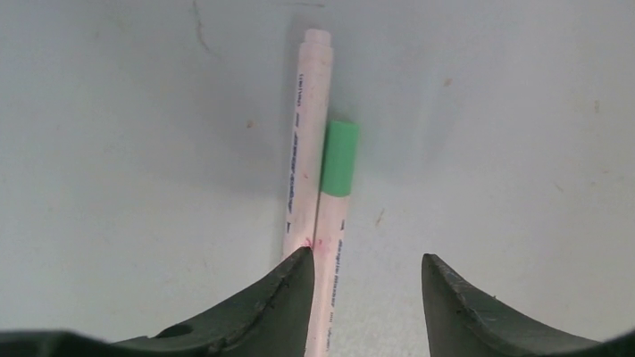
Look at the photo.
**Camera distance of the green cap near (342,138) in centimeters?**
15.6 cm.

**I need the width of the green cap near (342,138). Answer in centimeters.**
1.3 cm.

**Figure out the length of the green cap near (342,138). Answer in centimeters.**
3.0 cm.

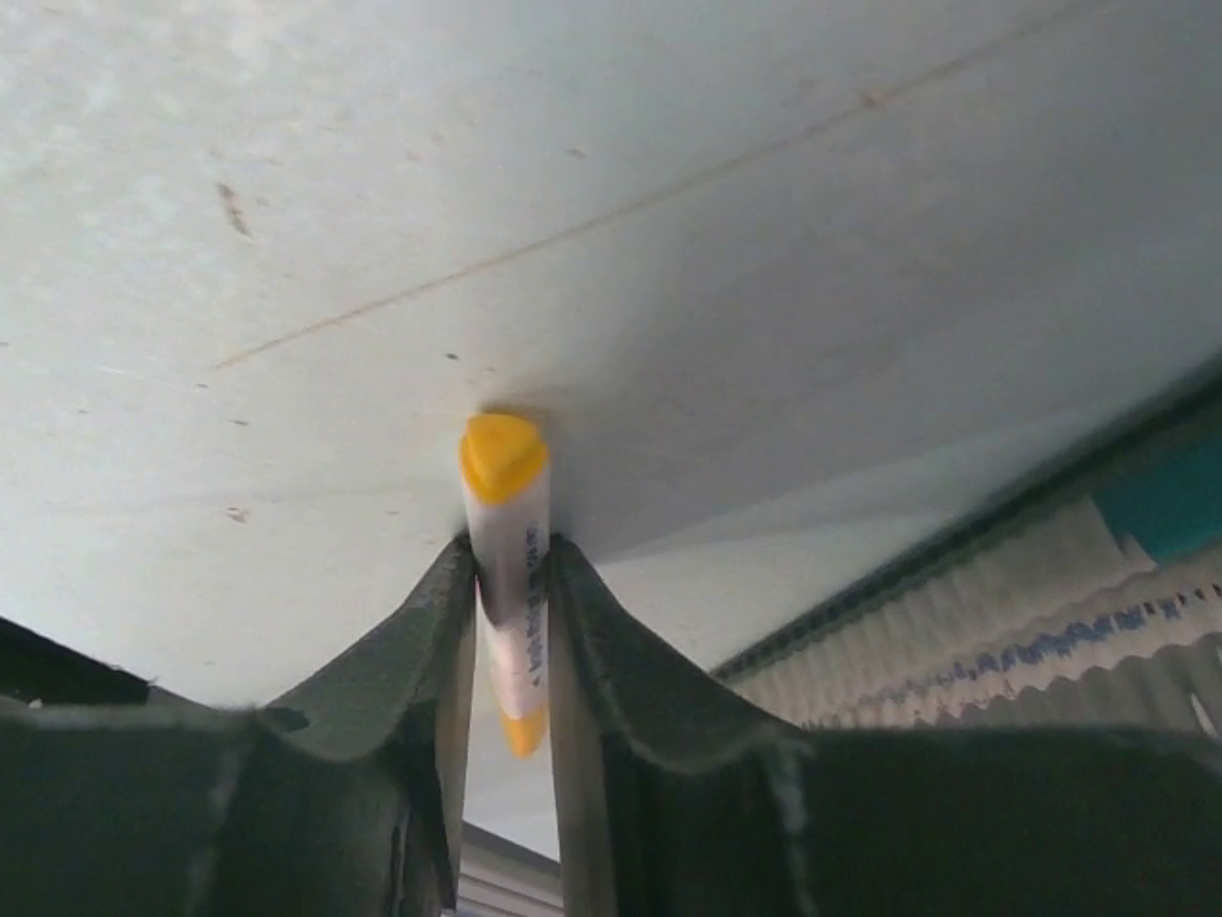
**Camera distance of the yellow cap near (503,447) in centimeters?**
11.7 cm.

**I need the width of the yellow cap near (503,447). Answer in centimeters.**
1.2 cm.

